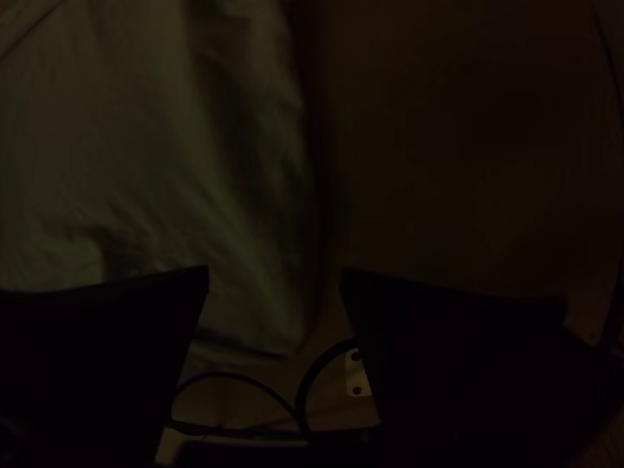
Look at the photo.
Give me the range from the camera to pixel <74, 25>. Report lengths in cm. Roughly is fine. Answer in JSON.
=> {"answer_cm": 16}
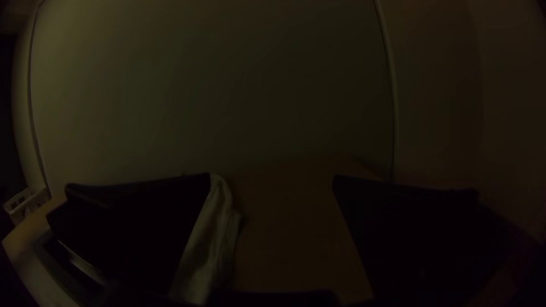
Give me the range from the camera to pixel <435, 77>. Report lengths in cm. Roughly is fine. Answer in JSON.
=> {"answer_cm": 60}
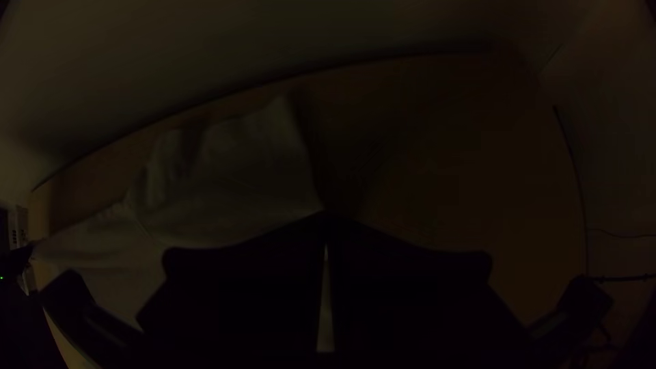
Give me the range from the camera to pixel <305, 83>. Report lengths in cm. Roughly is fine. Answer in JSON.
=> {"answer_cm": 22}
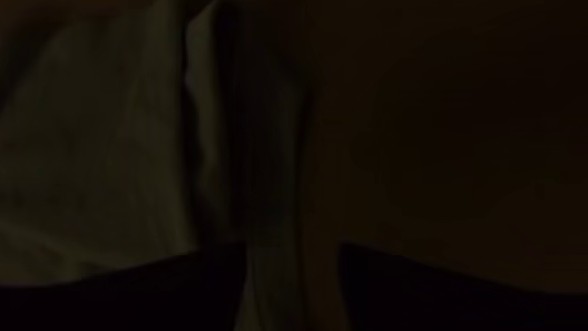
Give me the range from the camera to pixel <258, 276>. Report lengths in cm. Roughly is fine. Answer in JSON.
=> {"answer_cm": 16}
